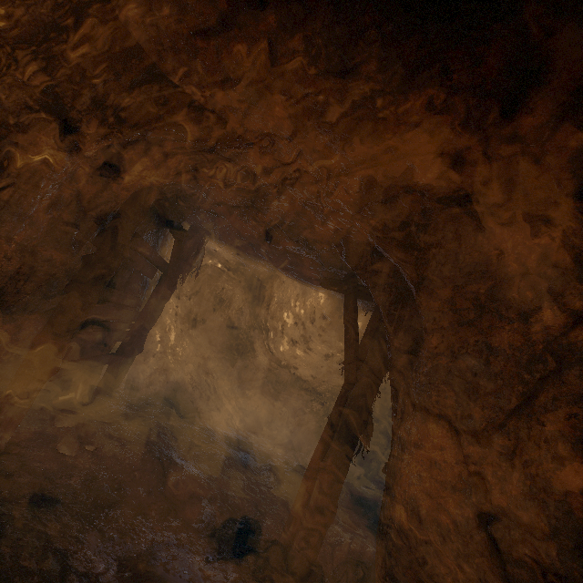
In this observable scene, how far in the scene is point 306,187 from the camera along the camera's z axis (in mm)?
3506

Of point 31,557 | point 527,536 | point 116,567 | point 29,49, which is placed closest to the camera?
point 527,536

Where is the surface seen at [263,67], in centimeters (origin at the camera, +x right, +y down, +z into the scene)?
(-22, -176, 229)

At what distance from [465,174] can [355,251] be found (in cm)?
210

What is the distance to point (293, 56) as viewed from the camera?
211 cm

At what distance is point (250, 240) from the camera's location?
260 inches

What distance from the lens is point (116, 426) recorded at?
17.7 ft

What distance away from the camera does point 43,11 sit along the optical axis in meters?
2.20

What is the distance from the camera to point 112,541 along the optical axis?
3.24 metres

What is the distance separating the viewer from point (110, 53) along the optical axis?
2502 mm

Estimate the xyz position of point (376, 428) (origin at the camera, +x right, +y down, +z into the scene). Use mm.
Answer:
(2666, 4292, 9125)

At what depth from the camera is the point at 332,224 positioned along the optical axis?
4090 mm

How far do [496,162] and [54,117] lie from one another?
12.3 feet

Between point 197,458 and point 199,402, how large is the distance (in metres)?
2.59

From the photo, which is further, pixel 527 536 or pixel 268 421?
pixel 268 421

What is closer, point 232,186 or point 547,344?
point 547,344

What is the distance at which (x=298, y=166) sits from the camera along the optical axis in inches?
127

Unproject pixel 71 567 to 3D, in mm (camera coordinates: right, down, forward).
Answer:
(-2025, 2537, 2684)

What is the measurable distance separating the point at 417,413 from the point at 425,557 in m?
1.28

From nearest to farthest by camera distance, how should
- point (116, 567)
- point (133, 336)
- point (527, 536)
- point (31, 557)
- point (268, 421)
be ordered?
1. point (527, 536)
2. point (31, 557)
3. point (116, 567)
4. point (133, 336)
5. point (268, 421)

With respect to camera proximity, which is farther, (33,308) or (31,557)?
(33,308)

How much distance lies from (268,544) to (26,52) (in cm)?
616

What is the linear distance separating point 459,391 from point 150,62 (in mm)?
4285
